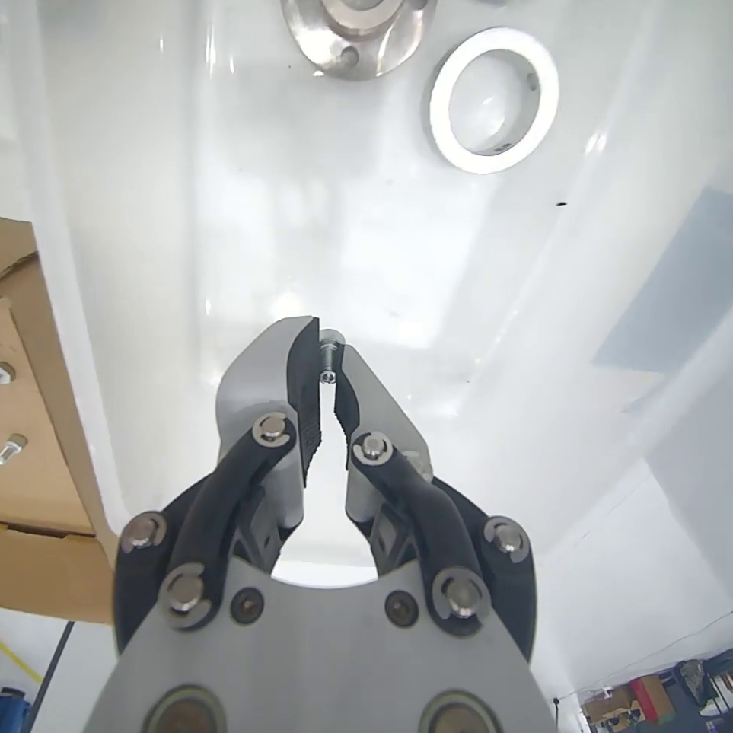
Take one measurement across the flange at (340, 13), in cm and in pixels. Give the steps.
Real span ≈ 5.5 cm
Edge pixels: (282, 13), (433, 13)
Span in the image = 433 - 282 = 151 px
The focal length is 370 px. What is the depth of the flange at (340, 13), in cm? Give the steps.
Depth = focal length · real span / span in the image = 370 · 5.5 / 151 = 13.5 cm
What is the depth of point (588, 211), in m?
0.171
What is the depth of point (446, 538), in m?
0.069
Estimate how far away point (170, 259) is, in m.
0.187
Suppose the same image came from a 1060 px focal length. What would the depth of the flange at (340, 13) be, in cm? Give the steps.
Depth = focal length · real span / span in the image = 1060 · 5.5 / 151 = 38.6 cm
